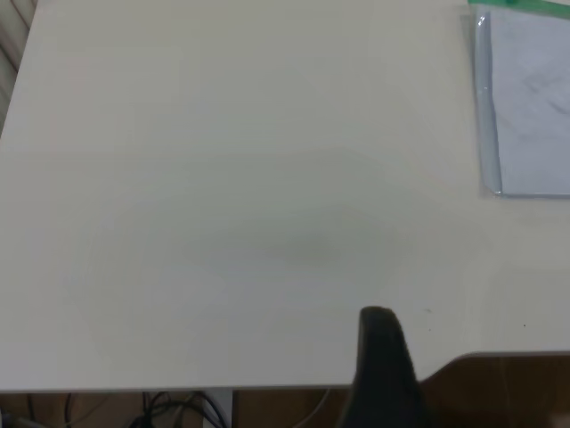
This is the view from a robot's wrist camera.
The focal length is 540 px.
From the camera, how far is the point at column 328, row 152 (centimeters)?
It's 54.5 centimeters away.

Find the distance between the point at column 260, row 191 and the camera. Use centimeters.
It's 52.8 centimeters away.

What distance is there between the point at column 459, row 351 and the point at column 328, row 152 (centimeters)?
Just about 22.3 centimeters.

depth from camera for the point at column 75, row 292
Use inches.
Roughly 19.2 inches from the viewpoint.

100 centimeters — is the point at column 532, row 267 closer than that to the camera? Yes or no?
Yes.

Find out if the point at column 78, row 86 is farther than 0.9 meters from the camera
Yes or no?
No.

